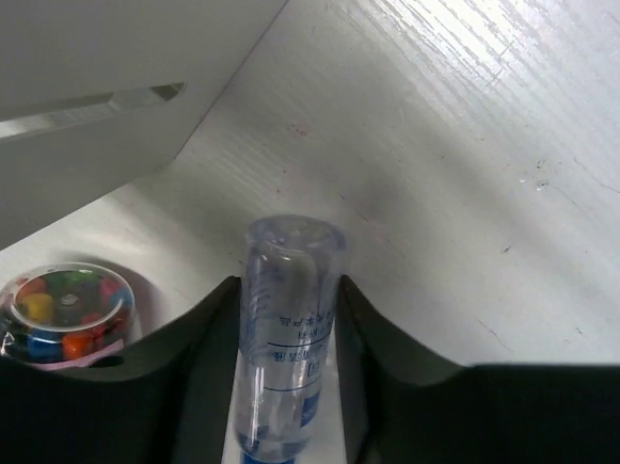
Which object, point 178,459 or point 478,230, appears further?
point 478,230

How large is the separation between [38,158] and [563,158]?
0.13m

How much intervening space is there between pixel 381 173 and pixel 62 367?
0.12m

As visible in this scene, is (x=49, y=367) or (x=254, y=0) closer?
(x=254, y=0)

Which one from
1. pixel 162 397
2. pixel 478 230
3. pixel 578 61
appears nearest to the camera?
pixel 162 397

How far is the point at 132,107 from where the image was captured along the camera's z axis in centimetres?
8.7

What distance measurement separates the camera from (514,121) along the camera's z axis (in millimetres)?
123

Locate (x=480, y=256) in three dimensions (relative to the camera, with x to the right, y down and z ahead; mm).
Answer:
(57, 8, 140)

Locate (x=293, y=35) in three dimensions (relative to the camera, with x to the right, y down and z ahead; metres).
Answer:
(-0.005, -0.057, 0.122)

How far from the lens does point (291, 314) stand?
139 millimetres

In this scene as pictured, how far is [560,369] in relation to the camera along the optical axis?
1.31 inches

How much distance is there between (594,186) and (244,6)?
4.43 inches

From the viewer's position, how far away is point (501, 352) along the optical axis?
153 mm

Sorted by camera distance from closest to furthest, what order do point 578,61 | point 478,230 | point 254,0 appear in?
point 254,0
point 578,61
point 478,230

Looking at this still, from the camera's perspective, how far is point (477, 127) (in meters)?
0.12

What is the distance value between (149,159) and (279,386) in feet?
0.29

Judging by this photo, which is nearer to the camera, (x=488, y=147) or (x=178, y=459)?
(x=178, y=459)

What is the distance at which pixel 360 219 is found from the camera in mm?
141

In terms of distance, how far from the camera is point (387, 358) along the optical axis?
0.08 meters

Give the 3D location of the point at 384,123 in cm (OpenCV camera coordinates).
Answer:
(2.3, -3.3, 12.9)

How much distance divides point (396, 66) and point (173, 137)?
6.8 cm

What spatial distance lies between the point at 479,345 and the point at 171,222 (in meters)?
0.12

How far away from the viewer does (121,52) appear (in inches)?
2.42
